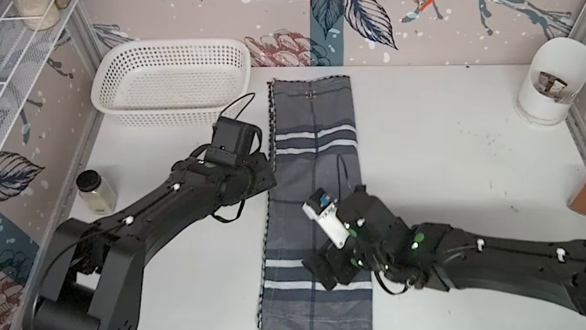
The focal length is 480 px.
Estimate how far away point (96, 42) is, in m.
1.194
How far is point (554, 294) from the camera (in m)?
0.497
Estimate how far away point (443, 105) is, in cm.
115.7
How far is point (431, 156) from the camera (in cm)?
107.0
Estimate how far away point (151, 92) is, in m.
1.201
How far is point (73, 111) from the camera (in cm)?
117.0
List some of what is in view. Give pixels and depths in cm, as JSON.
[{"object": "white cylindrical container", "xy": [560, 67], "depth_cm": 107.9}]
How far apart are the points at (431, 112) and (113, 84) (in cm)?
78.3
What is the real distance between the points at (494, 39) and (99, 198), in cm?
99.6
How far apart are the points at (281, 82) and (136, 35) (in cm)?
38.5
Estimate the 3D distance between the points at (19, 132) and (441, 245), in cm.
82.6
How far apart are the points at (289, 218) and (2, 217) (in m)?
0.534
